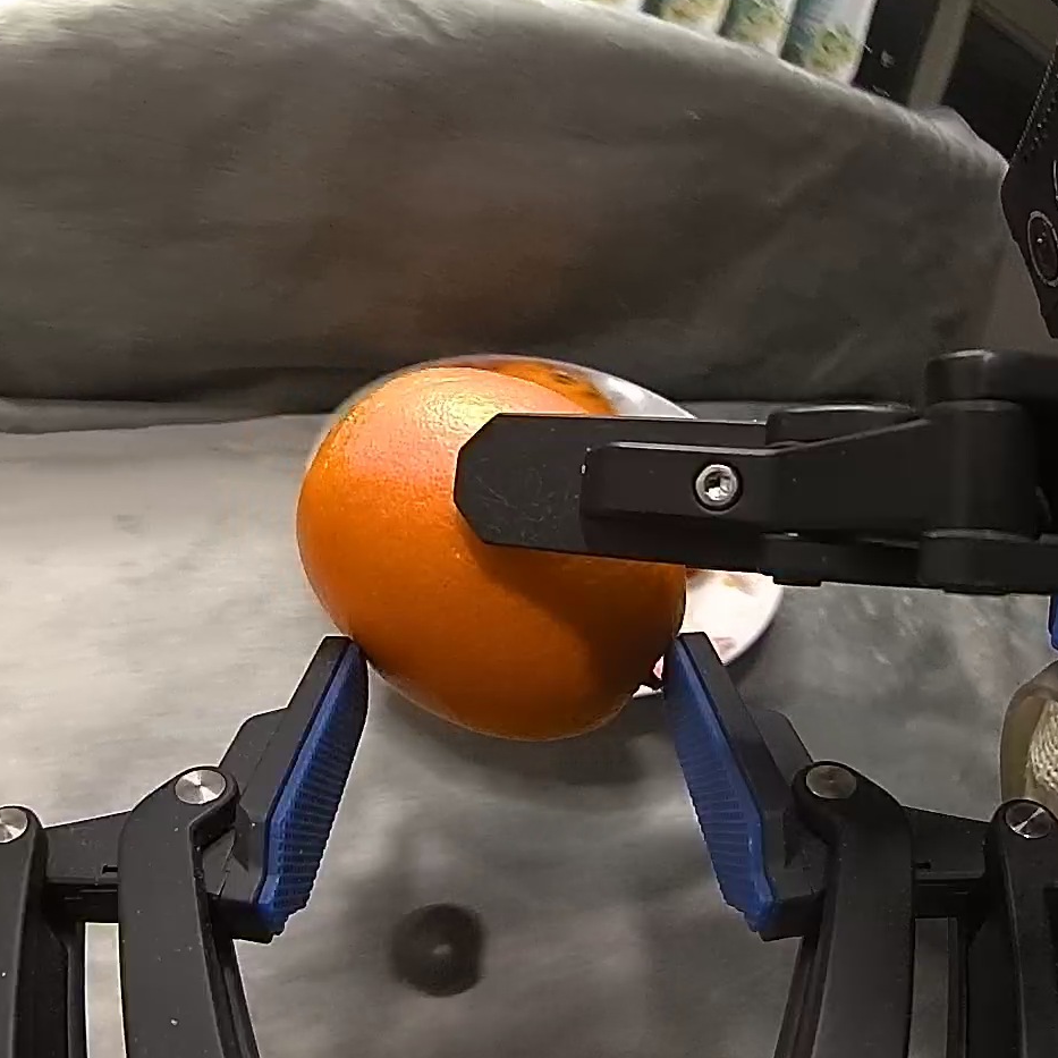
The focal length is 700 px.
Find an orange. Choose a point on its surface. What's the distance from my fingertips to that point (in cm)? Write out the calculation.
Where the fingertips would meet: at (516, 651), depth ≈ 13.1 cm
Orange: at (514, 644), depth ≈ 10.7 cm
Ahead = object depth − fingertip depth = 10.7 − 13.1 = -2.4 cm
Right of the fingertips ≈ 0.0 cm
Down from the fingertips ≈ -0.7 cm
Straight-line distance = √(ahead² + right² + down²) = √((-2.4)² + 0.0² + (-0.7)²) = 2.5 cm
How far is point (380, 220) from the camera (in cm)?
25.9
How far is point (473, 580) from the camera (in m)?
0.11
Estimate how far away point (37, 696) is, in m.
0.17
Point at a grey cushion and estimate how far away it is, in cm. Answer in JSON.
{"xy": [261, 172], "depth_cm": 23.0}
